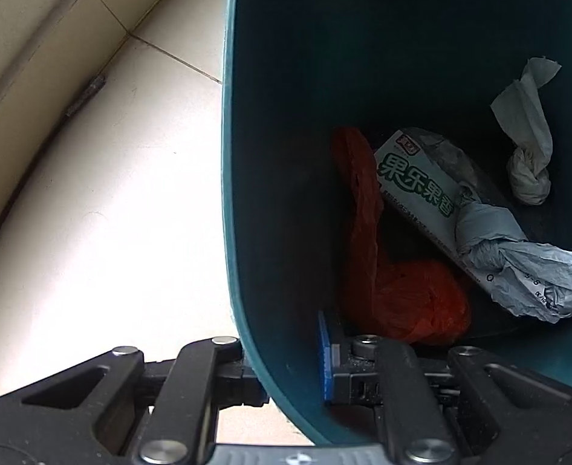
In camera coordinates, the green-lettered wrapper seen at column 423, row 185 has a depth of 0.358 meters.
The distance from the camera to the twisted tissue seen at column 529, row 145 is 0.337 meters.
Between the spot at pixel column 11, row 17 and the spot at pixel column 125, row 26, the distance is 0.159 meters.
Relative to the camera, the spot at pixel column 125, row 26 sits at a depth of 0.513 meters.
Comparing how far the spot at pixel column 127, row 20 and the spot at pixel column 453, row 80 are from the camera, the farther is the spot at pixel column 127, row 20.
Of the spot at pixel column 445, row 118 and the spot at pixel column 172, row 127, the shallower in depth is the spot at pixel column 445, row 118.
The range from the camera to the spot at pixel column 11, row 17 is 0.389 meters.
In camera coordinates, the spot at pixel column 510, row 206 has a depth of 0.362 meters.
